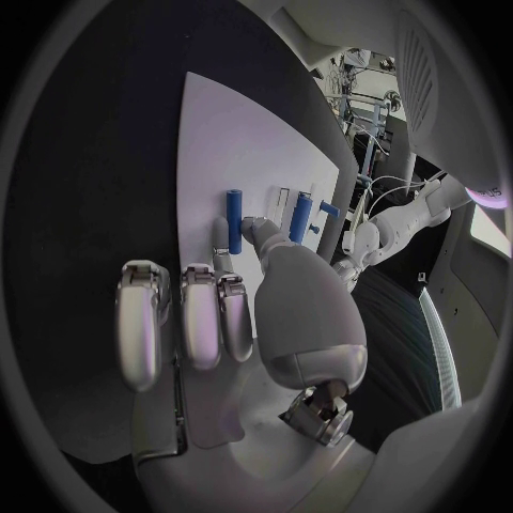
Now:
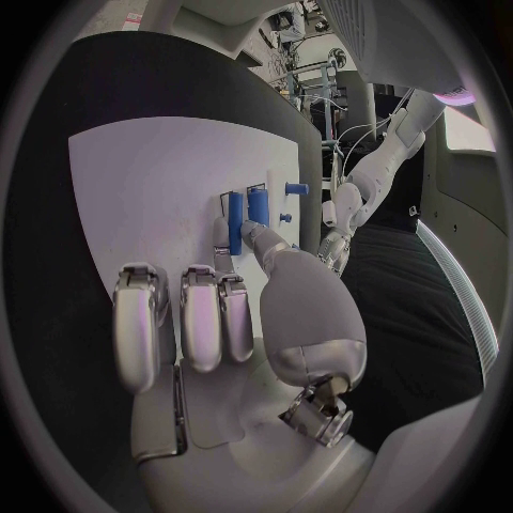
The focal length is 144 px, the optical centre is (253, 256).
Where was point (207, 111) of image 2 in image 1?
[286, 115]
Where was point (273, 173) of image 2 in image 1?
[315, 187]
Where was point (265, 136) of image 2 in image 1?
[318, 154]
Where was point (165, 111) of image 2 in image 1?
[259, 99]
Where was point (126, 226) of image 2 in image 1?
[211, 174]
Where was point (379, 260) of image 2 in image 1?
[378, 308]
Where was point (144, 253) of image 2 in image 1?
[216, 204]
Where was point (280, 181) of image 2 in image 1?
[318, 196]
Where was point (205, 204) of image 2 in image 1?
[266, 189]
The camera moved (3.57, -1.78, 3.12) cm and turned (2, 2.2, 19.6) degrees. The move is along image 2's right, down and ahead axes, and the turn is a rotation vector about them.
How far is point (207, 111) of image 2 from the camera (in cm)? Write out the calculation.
Same point in image 1: (286, 115)
Lens distortion: too large to triangulate
Estimated depth ≈ 11.9 cm
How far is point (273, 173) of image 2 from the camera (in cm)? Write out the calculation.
Same point in image 1: (315, 187)
Lens distortion: too large to triangulate
Estimated depth ≈ 22.3 cm
